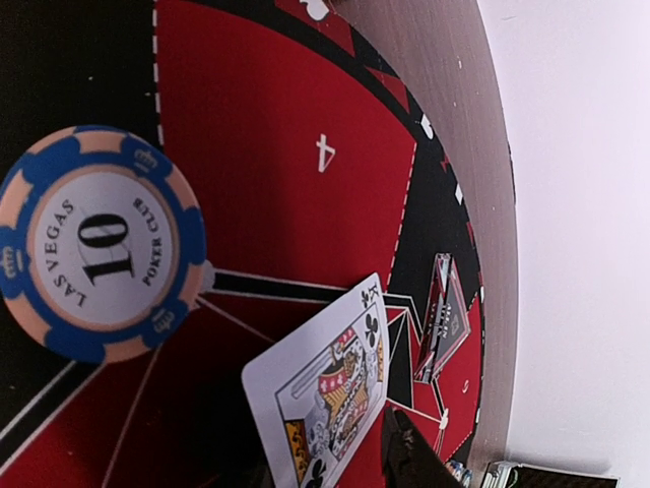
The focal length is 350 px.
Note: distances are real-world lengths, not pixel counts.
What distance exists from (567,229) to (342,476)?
43.5 cm

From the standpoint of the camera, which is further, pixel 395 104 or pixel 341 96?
pixel 395 104

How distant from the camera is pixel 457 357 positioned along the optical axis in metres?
0.219

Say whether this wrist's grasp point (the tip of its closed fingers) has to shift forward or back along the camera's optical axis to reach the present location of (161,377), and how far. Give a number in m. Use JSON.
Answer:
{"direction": "back", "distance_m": 0.024}

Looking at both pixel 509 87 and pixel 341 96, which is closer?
pixel 341 96

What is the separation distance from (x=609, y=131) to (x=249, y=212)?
466mm

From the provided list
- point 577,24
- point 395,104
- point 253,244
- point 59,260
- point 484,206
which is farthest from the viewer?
point 577,24

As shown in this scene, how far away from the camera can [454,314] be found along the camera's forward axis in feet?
0.600

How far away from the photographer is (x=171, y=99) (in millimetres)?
70

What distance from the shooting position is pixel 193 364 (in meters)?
0.075

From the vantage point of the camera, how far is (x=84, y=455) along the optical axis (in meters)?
0.051

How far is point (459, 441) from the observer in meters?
0.242

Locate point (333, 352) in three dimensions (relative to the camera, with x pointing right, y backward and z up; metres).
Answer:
(0.001, -0.108, -0.036)

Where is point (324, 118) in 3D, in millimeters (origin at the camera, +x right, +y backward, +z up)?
(-2, -112, 42)

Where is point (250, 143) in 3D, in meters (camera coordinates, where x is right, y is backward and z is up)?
(-0.021, -0.089, 0.026)

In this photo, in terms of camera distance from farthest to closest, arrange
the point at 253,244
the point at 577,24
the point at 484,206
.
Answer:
the point at 577,24 > the point at 484,206 > the point at 253,244

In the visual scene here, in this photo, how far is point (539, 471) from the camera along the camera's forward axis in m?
0.462

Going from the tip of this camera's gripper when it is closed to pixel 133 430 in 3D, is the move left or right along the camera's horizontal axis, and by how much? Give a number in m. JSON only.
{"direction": "left", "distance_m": 0.046}

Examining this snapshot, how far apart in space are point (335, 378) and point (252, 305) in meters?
0.040

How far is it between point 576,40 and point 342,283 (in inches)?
18.15

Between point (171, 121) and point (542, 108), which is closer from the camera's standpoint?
point (171, 121)

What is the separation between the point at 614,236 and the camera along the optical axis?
35.2cm

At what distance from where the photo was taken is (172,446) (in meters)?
0.068

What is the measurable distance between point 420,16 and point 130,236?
0.737ft

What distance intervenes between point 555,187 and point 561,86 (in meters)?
0.136

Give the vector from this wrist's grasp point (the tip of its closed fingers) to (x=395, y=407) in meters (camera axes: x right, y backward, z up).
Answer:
(0.030, -0.059, -0.025)

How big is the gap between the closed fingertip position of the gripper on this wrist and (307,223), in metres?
0.062
